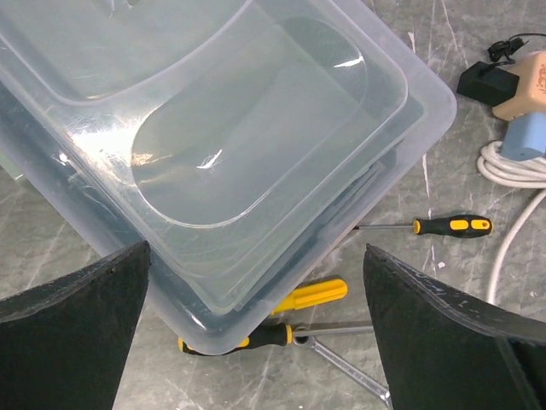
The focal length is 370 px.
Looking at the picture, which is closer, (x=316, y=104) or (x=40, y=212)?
(x=316, y=104)

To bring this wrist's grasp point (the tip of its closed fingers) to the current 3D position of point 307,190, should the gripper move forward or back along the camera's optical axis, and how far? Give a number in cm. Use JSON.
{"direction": "forward", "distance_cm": 2.4}

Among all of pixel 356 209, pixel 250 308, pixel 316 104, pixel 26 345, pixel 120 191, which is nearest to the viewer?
pixel 26 345

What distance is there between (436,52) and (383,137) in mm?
349

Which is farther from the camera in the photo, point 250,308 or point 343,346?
point 343,346

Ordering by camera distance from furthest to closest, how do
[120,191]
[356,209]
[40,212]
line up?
[40,212], [356,209], [120,191]

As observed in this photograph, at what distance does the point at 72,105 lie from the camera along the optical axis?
0.165m

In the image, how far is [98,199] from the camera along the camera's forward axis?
16.3cm

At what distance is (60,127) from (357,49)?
150 mm

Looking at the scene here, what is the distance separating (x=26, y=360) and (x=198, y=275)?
0.088m

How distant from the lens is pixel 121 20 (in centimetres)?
17.9

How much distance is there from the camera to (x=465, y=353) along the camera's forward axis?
0.070 metres

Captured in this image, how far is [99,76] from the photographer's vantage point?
171 mm

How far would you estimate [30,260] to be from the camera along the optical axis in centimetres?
34.3

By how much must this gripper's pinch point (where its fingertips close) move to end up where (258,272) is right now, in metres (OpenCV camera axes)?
(0.000, 0.013, 0.020)

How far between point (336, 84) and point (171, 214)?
10.4 centimetres

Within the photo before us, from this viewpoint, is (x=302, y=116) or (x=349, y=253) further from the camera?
(x=349, y=253)

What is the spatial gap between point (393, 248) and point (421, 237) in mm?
35

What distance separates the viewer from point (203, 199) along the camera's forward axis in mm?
163

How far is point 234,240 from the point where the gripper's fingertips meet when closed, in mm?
17

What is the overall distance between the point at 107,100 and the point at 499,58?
498 mm

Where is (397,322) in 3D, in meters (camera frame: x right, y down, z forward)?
(0.036, 0.034, 0.107)

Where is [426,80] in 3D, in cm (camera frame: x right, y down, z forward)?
(8.3, -6.7, 19.9)

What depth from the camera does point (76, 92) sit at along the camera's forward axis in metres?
0.167

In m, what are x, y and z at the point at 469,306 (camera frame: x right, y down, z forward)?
(0.046, 0.024, 0.086)

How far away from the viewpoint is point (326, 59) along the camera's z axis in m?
0.189

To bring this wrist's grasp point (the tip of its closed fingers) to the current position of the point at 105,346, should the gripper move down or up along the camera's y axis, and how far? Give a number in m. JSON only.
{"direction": "down", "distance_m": 0.025}
